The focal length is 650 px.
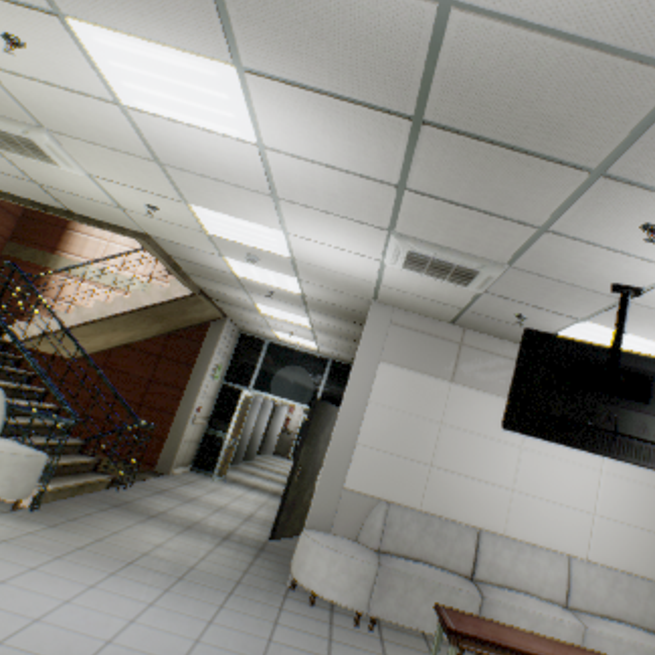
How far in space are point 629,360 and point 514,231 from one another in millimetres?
1510

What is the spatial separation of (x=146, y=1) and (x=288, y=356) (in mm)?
13374

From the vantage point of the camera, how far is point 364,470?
7.94 m

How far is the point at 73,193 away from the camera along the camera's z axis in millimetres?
7437

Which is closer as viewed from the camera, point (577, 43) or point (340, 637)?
point (577, 43)

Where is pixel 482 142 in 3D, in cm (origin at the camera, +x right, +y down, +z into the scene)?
(84, -100, 330)

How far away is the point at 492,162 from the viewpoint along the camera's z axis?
349 centimetres

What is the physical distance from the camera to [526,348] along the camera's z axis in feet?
17.3

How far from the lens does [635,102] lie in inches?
98.9

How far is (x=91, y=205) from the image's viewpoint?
7759 mm

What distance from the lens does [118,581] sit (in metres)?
6.25

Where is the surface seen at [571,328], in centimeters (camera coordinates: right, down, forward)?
(253, -1, 653)

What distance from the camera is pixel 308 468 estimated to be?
1064 centimetres

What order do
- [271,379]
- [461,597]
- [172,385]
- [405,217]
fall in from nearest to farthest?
[405,217]
[461,597]
[172,385]
[271,379]

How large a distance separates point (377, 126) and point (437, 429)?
515 centimetres

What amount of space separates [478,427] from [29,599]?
15.8 ft

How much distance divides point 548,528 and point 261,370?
9.43 metres

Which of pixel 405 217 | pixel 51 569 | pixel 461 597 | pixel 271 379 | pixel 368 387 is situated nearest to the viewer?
pixel 405 217

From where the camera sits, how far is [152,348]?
14.3 metres

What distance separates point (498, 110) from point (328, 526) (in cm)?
592

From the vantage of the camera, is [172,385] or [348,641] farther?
[172,385]

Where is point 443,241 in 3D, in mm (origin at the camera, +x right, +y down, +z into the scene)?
(951, -711, 5097)

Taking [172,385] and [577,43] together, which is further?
[172,385]
